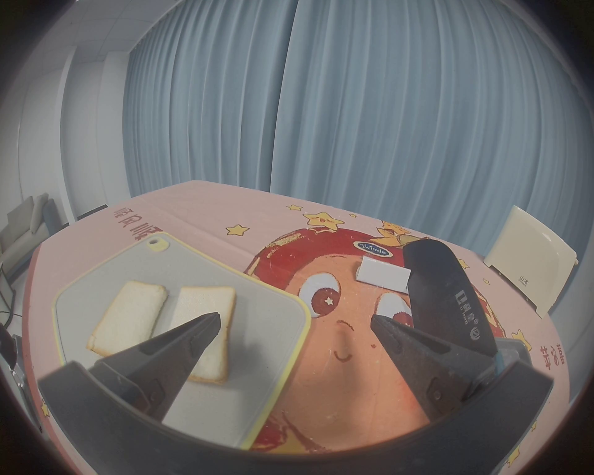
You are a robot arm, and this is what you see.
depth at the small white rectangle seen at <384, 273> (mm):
166
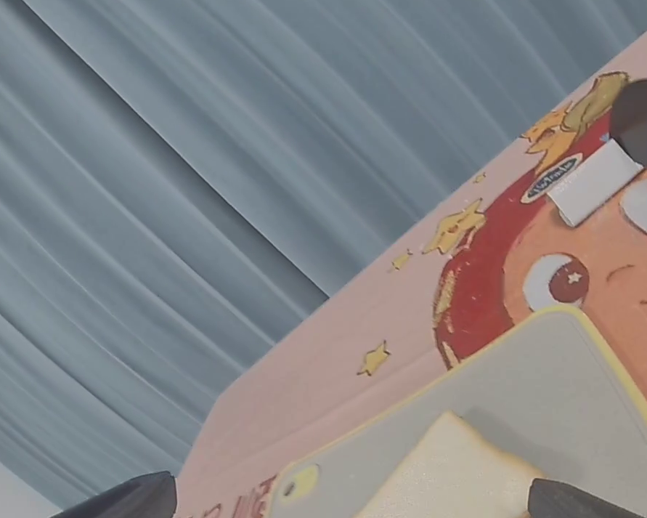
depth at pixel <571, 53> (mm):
757
